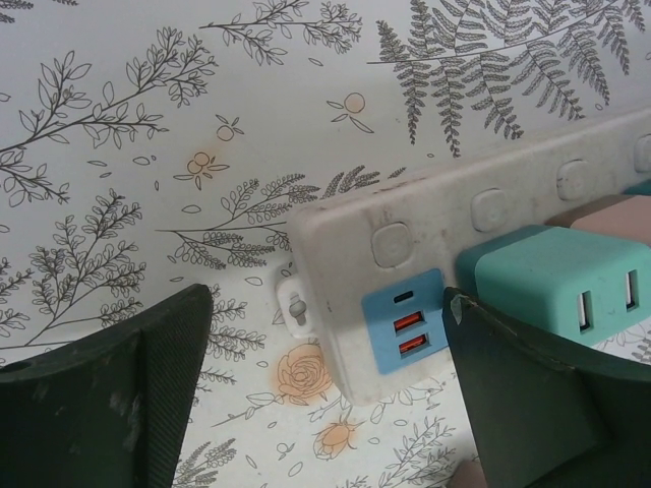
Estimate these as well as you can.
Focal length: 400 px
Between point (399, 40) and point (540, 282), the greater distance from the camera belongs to point (399, 40).
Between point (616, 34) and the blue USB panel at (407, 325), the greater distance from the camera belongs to point (616, 34).
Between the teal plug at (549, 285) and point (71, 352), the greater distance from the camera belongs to the teal plug at (549, 285).
